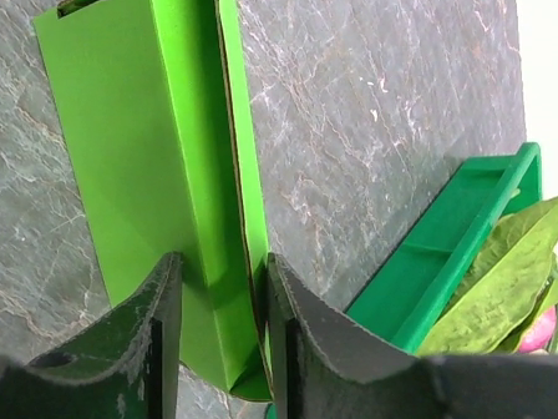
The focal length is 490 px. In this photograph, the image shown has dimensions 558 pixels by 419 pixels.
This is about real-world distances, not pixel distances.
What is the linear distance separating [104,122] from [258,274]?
0.071 meters

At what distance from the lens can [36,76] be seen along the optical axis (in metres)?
0.170

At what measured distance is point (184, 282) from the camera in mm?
149

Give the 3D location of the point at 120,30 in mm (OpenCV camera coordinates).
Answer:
(-44, -49, 130)

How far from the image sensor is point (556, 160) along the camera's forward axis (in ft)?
2.273

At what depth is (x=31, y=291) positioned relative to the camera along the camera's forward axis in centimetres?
17.5

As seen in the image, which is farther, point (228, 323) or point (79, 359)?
point (228, 323)

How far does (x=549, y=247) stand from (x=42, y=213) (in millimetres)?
333

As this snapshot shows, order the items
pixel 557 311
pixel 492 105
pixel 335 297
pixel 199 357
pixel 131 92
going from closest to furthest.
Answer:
pixel 131 92 → pixel 199 357 → pixel 335 297 → pixel 557 311 → pixel 492 105

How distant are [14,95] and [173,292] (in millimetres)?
107

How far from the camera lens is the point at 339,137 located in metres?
0.327

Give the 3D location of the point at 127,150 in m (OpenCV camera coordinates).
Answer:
(-0.047, -0.019, 0.149)

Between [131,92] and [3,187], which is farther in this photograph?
[3,187]

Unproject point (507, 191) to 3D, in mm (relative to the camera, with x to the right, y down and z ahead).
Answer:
(183, -15, 409)

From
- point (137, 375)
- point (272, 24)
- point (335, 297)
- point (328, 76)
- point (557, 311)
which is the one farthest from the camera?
point (557, 311)

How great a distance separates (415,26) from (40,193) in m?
0.328

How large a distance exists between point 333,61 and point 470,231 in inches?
6.30

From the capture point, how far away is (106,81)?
14.4cm

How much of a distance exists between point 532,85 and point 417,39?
0.330m

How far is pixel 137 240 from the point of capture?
16.4 cm

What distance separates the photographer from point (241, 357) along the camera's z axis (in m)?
0.152

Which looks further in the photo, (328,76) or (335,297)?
(335,297)

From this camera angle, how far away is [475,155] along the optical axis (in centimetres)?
52.7
